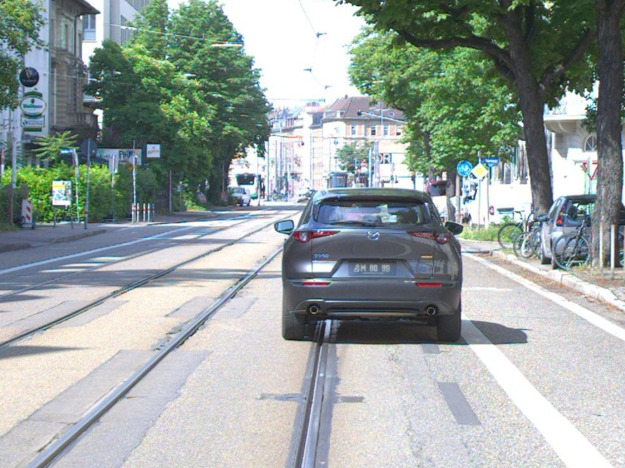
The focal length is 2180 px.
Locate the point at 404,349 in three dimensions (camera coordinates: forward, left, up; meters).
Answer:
(20.89, -0.88, -1.10)

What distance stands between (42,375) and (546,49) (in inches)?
1351

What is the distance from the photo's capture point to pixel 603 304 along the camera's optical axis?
30047 mm

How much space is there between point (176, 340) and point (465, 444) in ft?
29.3

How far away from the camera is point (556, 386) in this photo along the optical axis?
1758cm

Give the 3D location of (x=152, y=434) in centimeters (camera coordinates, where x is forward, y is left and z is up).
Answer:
(1361, 100, -124)

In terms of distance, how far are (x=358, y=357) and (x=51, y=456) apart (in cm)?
734

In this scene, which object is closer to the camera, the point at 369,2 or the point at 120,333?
the point at 120,333

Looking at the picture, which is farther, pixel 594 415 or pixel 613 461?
pixel 594 415

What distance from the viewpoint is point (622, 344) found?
2243 cm

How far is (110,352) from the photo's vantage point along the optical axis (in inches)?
784

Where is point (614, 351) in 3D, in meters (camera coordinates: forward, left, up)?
(21.28, -2.96, -1.14)

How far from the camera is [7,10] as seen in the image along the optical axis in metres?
54.8

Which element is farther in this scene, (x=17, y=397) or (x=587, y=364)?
(x=587, y=364)

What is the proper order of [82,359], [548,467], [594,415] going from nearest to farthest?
[548,467] < [594,415] < [82,359]

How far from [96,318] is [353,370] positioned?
6.82 meters

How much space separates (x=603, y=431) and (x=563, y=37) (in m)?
37.7

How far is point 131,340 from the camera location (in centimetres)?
2166

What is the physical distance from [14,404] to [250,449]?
2.89 metres

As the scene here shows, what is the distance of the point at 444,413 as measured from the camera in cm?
1498

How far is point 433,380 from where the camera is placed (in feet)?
58.0

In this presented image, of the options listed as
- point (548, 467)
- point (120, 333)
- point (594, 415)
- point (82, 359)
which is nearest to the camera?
point (548, 467)

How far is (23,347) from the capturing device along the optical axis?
67.6ft
